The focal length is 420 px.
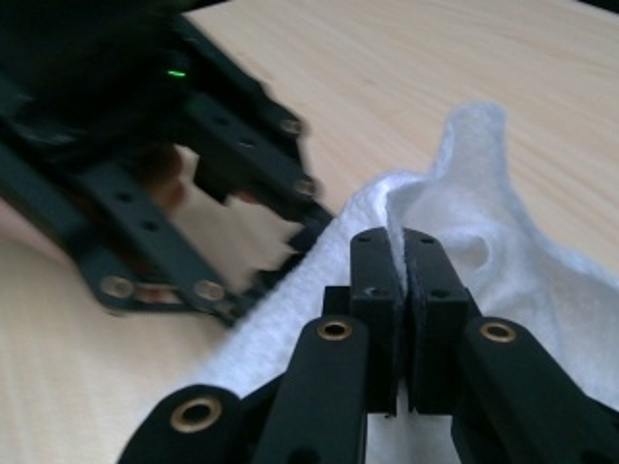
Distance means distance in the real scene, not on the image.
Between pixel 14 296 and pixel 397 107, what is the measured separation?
249 millimetres

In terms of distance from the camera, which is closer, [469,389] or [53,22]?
[469,389]

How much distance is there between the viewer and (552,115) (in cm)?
27.2

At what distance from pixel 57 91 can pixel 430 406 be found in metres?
0.116

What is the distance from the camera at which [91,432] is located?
16.6cm

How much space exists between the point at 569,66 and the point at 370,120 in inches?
6.87

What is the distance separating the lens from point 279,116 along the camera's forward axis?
0.475 feet

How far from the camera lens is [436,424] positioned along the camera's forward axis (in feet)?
0.264

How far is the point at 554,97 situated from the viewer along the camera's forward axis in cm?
28.5

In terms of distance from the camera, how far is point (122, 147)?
0.128m

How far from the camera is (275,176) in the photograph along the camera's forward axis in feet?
0.445

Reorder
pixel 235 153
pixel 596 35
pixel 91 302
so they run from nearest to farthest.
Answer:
pixel 235 153 < pixel 91 302 < pixel 596 35

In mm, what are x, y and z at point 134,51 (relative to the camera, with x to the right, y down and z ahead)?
(-48, -51, 122)

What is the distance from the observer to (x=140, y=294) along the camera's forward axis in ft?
0.390

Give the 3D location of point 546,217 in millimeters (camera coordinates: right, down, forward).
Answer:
(126, -8, 212)

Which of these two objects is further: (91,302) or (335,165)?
(335,165)

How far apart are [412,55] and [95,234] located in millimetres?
307
